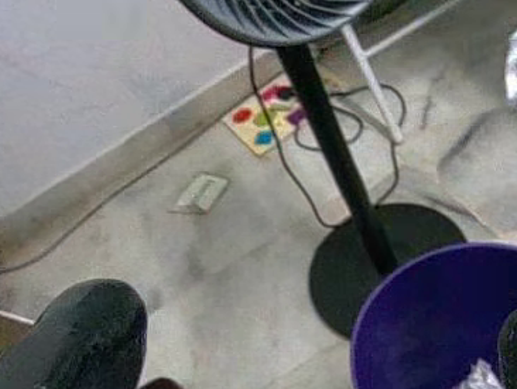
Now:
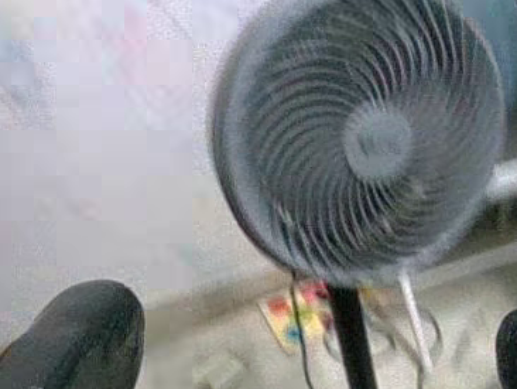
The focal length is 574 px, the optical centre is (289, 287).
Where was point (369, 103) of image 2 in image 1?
out of view
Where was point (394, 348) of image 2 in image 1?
[364, 128]
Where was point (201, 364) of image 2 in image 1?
[184, 190]
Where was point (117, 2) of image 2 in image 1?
out of view
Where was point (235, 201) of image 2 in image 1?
out of view
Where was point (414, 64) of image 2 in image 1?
out of view
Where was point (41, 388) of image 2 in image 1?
on the gripper
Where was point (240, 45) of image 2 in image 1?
out of view
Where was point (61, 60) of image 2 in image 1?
out of view
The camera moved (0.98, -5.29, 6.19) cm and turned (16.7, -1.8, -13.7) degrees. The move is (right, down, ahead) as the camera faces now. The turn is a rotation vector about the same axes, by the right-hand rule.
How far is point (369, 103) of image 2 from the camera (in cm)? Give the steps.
In image 1: out of view, so can't triangulate
Depth ≈ 48.3 cm
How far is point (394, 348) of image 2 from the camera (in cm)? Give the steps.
In image 1: (364, 128)
Lens distortion: small
With the camera's turn undone = (364, 128) rotated by (-16.7, 1.8, 13.7) degrees = (395, 321)
Disparity in y = 321 - 348 = -27 px
Pixels from centre = 321 - 287 = 34 px
Depth = (focal length × move down - pixels from centre × move ahead) / disparity = (574 × (-5.29) - 34 × 6.19) / (-27) = (-3036.46 - 210.46) / (-27) = -3246.92 / (-27) = 120.3 cm
